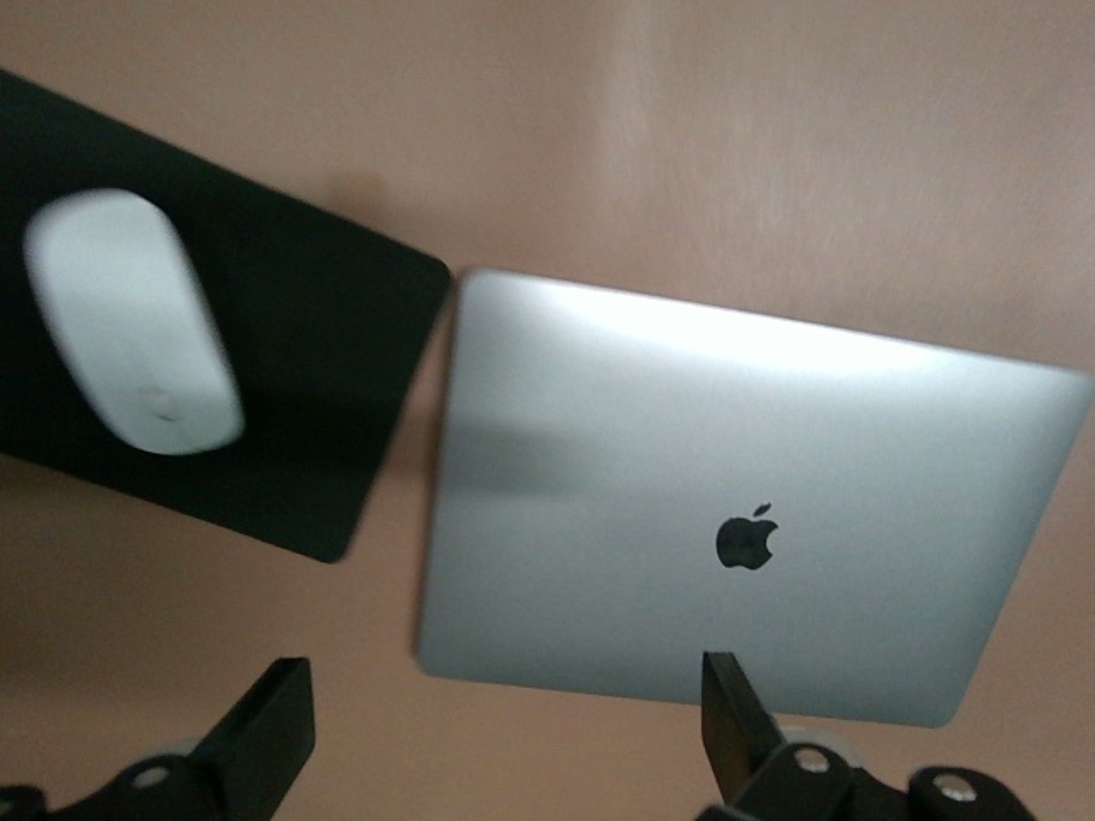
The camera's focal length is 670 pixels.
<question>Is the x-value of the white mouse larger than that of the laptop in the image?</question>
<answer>no</answer>
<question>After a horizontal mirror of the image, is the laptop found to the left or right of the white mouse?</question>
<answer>left</answer>
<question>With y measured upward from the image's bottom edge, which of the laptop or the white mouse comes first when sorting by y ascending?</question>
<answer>the laptop</answer>
